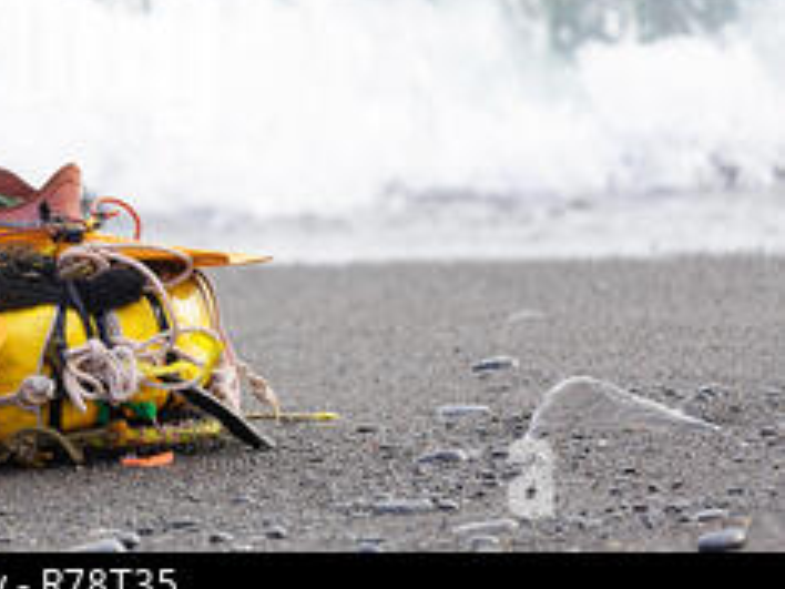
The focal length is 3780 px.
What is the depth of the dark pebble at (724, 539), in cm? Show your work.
Endpoints: (697, 539), (747, 539)
True size ≈ 7.9 cm
Apparent size = 747 - 697 = 50 px
Depth = focal length × true size / apparent size = 3780 × 7.9 / 50 = 597.2 cm
